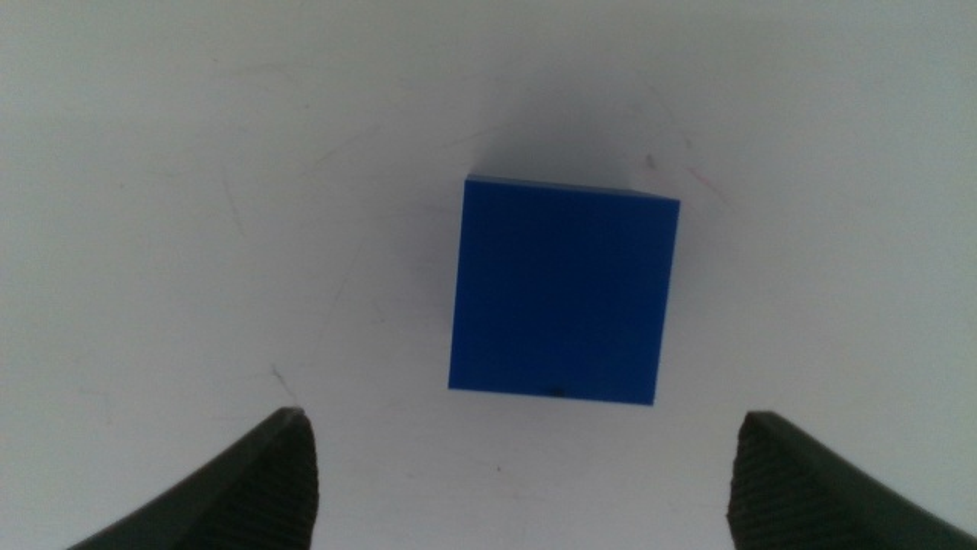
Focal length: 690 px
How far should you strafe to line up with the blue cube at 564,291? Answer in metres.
right 0.011 m
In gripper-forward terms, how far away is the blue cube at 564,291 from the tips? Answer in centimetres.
approx. 5.4 cm
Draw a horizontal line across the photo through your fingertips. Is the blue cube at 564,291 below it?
no
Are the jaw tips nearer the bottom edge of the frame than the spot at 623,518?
no
